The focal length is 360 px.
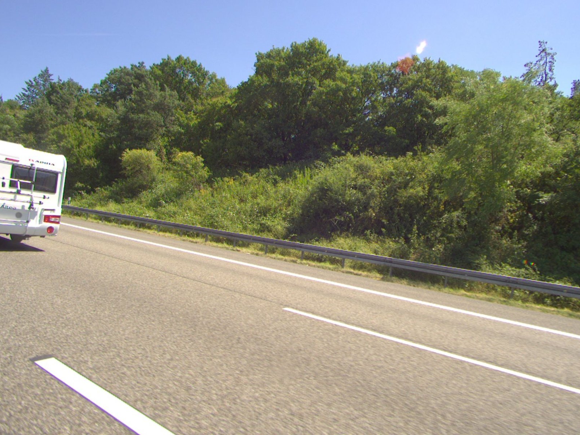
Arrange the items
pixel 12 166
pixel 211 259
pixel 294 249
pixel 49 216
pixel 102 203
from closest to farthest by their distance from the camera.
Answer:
pixel 12 166 → pixel 49 216 → pixel 211 259 → pixel 294 249 → pixel 102 203

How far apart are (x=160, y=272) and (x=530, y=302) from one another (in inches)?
464

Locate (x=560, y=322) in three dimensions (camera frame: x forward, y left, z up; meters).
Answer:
(8.38, -6.71, -2.50)

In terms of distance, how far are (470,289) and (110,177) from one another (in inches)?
1348

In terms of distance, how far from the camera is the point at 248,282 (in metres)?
8.74

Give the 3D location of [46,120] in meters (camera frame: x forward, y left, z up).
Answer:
(51.32, 32.98, 12.60)

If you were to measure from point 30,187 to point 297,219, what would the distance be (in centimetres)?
1364

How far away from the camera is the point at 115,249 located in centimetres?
1187

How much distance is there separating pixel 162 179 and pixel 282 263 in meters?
20.6

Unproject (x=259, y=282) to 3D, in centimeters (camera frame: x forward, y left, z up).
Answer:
(889, 74, -155)

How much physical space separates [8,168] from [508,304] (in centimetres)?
1308

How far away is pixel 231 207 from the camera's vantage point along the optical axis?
75.6 ft

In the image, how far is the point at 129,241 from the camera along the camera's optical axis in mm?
15165

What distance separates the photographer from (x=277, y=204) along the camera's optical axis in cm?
2273

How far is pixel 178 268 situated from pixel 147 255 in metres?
2.39

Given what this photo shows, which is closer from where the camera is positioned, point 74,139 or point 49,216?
point 49,216

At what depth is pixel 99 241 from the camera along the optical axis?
45.2 ft

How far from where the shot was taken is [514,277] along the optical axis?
41.7 ft

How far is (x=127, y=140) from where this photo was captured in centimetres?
3604

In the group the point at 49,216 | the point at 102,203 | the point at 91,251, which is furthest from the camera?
the point at 102,203

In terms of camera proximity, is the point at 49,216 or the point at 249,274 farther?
the point at 249,274

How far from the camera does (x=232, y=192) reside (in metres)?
26.0

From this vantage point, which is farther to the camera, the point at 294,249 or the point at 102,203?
the point at 102,203
